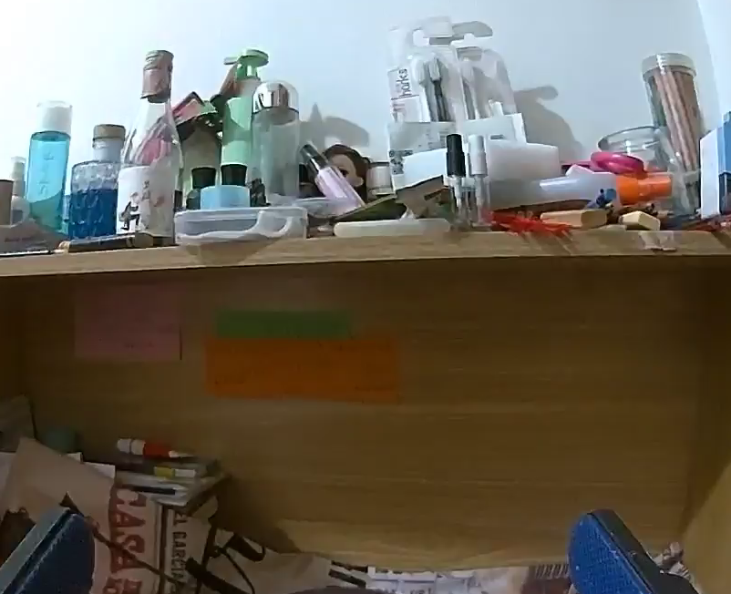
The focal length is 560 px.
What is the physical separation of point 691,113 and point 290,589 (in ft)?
2.004

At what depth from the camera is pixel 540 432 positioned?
0.530m

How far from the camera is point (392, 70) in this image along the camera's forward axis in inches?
20.15

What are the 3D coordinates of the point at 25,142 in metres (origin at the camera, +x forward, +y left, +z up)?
(0.644, 0.452, 0.223)

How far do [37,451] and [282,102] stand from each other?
40.9cm

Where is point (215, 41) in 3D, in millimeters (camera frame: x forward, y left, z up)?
(603, 171, 307)

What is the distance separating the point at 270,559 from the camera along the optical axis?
20.41 inches

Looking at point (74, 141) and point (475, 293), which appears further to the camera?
point (74, 141)

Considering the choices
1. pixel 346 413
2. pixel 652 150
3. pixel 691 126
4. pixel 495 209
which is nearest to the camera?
pixel 495 209

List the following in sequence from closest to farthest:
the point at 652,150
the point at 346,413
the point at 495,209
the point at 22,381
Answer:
1. the point at 495,209
2. the point at 652,150
3. the point at 346,413
4. the point at 22,381

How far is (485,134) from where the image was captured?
492mm

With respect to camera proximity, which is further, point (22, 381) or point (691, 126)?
point (22, 381)

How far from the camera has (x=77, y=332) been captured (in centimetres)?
61.2

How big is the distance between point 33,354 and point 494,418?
0.557 m

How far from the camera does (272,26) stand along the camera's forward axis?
59.2 cm

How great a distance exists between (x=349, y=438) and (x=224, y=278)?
0.699ft

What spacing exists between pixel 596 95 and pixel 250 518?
59.5 centimetres

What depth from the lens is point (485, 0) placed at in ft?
1.823

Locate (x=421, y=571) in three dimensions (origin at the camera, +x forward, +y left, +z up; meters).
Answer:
(0.544, -0.063, -0.288)

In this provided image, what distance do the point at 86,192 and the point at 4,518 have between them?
1.083 feet

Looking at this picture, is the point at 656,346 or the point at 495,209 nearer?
the point at 495,209

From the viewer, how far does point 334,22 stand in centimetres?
58.1

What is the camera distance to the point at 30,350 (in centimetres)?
62.3
